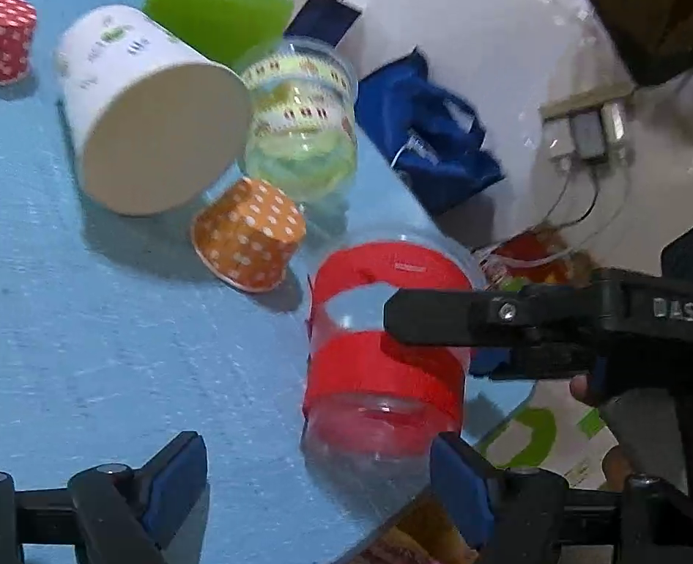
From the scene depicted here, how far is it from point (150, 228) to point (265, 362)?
0.242ft

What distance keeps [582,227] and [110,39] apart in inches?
26.65

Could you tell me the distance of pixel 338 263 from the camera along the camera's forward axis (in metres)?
0.209

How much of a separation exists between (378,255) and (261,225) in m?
0.051

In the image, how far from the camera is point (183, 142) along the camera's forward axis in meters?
0.197

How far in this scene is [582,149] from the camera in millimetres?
669

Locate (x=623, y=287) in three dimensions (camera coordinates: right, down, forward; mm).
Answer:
(85, 0, 155)

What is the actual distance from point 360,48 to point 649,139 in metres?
0.515

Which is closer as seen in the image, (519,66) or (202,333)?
(202,333)

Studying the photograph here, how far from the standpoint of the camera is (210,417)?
0.180 m

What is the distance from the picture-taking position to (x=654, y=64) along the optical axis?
534 mm

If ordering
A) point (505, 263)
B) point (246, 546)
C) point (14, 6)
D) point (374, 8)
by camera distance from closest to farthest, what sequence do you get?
1. point (246, 546)
2. point (14, 6)
3. point (505, 263)
4. point (374, 8)

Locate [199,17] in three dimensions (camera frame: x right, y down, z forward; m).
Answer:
(-0.084, -0.157, 0.289)

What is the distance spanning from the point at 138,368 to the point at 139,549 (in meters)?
0.111

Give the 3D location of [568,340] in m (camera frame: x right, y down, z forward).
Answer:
(0.073, 0.018, 0.169)

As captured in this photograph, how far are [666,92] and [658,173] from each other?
11.6 centimetres

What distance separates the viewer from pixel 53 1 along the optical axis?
0.919 feet

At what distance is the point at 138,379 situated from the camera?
0.170m

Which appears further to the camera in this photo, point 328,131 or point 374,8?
point 374,8

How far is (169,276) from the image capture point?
208 mm

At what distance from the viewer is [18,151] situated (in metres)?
0.193

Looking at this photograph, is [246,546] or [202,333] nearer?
[246,546]

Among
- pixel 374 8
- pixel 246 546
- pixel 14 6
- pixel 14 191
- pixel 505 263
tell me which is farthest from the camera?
pixel 374 8
